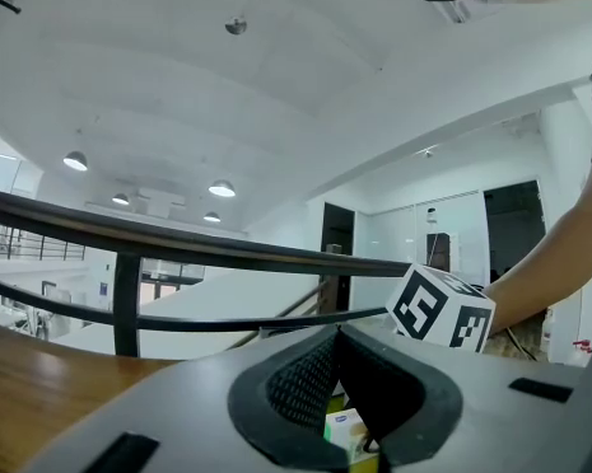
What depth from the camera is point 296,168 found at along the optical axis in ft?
14.908

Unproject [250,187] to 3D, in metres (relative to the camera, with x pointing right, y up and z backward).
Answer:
(-1.720, 1.794, -7.085)

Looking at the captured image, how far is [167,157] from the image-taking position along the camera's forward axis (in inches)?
220.50

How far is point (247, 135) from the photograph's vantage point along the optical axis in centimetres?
467.9

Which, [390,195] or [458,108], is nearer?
[458,108]

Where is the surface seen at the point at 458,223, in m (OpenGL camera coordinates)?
(3.337, 0.285, -3.071)

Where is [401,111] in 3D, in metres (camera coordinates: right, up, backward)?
(1.330, 1.705, -2.022)

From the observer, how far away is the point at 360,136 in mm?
2683

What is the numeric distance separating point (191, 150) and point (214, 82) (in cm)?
263.8

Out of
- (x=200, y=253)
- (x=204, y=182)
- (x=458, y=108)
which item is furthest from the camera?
(x=204, y=182)

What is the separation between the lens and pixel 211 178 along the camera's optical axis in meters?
6.779

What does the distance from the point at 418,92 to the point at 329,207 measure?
3.469 metres

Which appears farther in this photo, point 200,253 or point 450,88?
point 450,88

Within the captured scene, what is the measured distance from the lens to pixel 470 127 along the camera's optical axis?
139.1cm

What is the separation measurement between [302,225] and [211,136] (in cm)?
338.5

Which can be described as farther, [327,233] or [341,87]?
[327,233]

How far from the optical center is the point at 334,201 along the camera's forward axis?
500.5 cm

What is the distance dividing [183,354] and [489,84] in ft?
15.427

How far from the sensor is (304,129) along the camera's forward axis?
4.289 m

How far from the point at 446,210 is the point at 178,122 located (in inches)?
263.08

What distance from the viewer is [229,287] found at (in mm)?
2173

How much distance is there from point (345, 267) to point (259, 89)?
4.118 m

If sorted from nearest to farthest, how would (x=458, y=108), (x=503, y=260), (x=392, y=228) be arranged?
(x=458, y=108)
(x=503, y=260)
(x=392, y=228)
